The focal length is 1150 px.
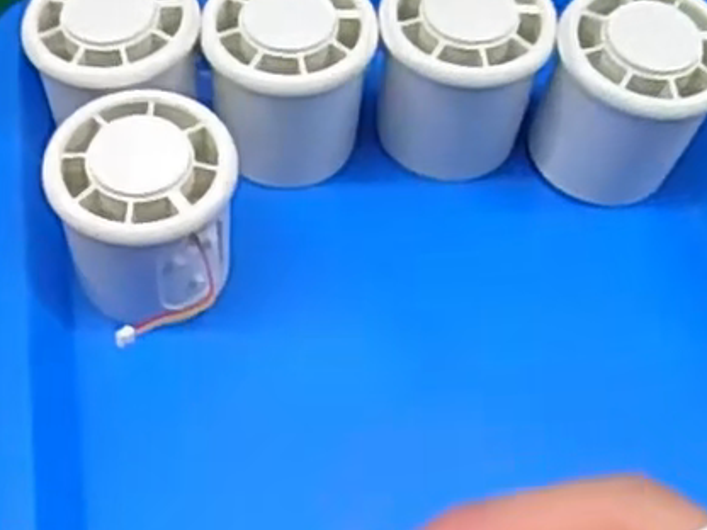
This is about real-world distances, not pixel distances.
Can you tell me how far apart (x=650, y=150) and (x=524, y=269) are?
2.33 inches

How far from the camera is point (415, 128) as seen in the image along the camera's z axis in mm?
395

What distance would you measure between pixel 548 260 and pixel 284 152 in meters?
0.101

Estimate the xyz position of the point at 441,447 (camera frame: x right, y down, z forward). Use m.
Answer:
(0.029, 0.062, 0.391)

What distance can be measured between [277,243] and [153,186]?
3.31 inches

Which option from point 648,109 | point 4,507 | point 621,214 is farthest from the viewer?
point 621,214

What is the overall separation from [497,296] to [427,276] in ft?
0.084

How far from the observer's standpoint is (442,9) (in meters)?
0.381

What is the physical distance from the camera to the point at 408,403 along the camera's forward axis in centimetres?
39.9

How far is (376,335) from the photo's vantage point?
1.338ft

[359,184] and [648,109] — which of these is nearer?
[648,109]

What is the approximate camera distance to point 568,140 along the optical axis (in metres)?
0.395

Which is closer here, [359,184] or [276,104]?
[276,104]

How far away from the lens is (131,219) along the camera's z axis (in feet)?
1.084

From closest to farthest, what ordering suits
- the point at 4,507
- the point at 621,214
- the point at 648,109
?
the point at 4,507
the point at 648,109
the point at 621,214

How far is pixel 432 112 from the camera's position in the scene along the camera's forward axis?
38.5 centimetres

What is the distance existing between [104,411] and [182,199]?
7.6 centimetres

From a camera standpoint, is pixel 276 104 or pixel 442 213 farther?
pixel 442 213

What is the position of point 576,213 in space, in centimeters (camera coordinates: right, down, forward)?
(7.8, -1.8, 41.2)

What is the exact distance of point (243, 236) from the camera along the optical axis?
0.407 m

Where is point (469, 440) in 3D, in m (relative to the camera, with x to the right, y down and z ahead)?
(0.039, 0.060, 0.391)

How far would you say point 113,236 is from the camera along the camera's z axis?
328mm

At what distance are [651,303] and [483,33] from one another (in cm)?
10.6
